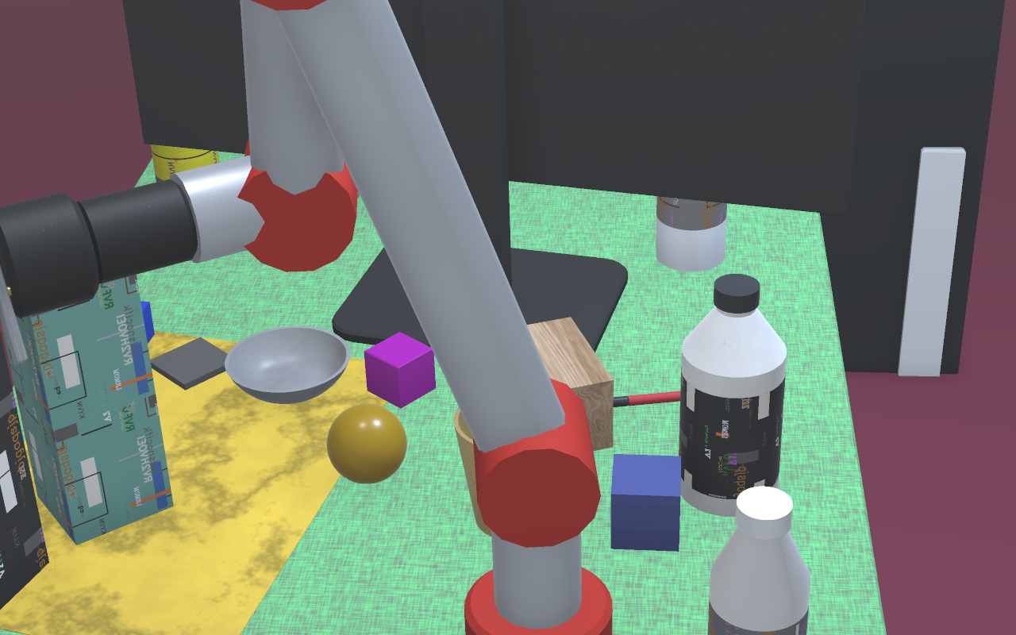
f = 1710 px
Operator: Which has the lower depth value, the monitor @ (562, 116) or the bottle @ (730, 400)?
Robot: the bottle
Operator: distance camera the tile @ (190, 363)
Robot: 1.35 m
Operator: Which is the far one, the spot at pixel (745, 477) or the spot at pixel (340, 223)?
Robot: the spot at pixel (745, 477)
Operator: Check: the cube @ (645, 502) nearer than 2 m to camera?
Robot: yes
